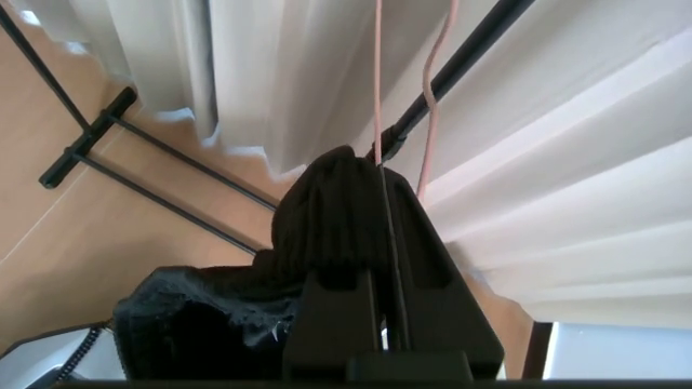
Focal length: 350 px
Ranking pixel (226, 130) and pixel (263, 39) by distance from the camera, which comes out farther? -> My answer is pixel (226, 130).
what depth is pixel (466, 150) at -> Somewhere near 28.2 inches.
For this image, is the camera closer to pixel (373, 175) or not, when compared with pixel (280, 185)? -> yes
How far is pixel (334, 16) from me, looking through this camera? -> Close to 23.7 inches.
